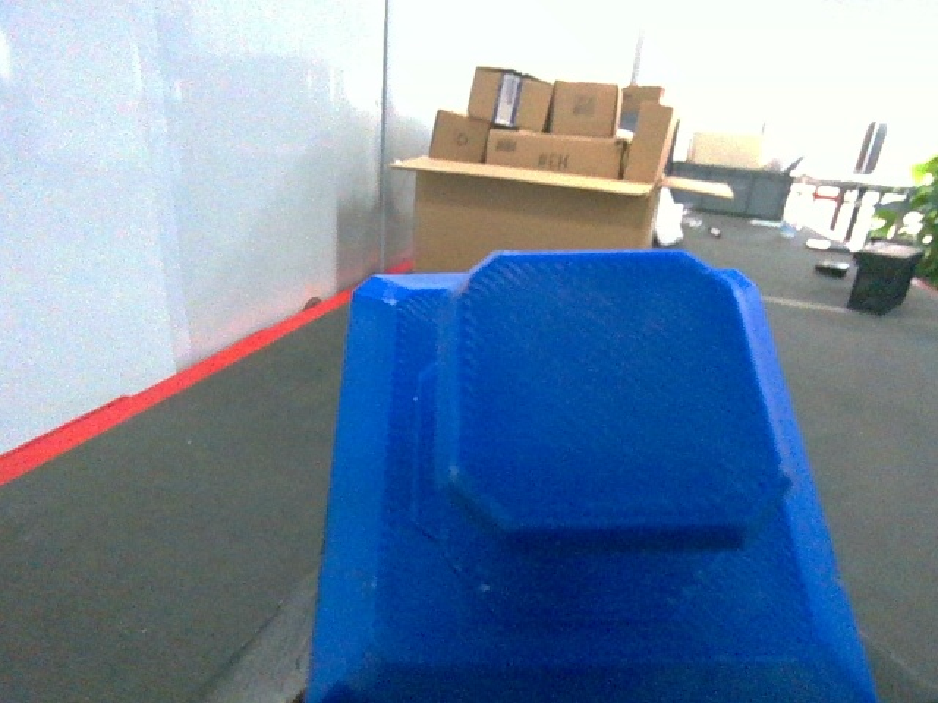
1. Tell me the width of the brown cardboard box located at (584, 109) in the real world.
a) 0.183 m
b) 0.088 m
b)
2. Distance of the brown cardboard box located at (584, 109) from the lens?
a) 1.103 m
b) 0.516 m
a)
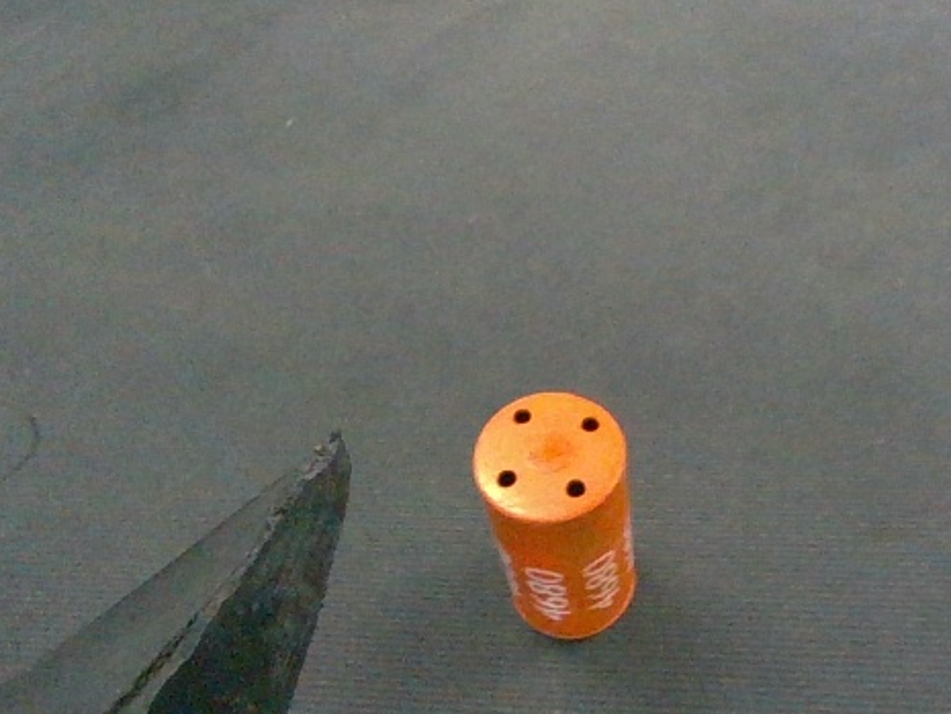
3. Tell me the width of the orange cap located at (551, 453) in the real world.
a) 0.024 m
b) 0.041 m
b)
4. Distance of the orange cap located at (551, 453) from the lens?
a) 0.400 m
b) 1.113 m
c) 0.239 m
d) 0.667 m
c)
